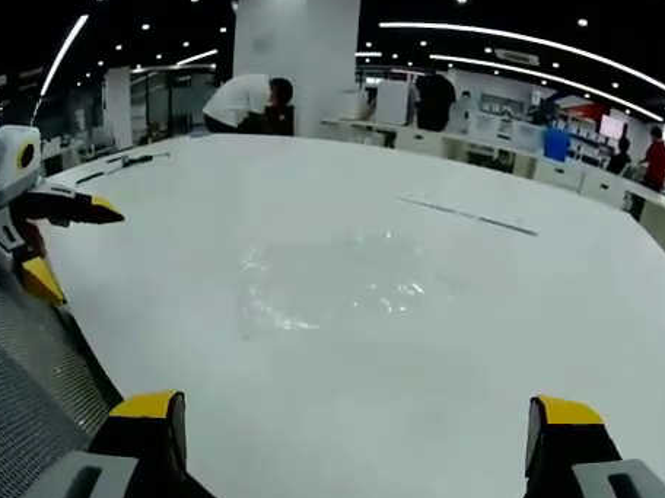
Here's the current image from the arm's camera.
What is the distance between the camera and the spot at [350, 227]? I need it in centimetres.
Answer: Its depth is about 47.4 centimetres.
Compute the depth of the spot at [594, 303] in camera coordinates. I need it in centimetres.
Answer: It's about 29.6 centimetres away.
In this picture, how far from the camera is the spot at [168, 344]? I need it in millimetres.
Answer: Close to 239 millimetres.
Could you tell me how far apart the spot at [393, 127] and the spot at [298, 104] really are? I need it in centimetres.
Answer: It comes to 91.8 centimetres.
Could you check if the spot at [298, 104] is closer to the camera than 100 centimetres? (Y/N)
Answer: N.
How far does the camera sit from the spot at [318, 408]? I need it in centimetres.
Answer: Looks like 19.7 centimetres.
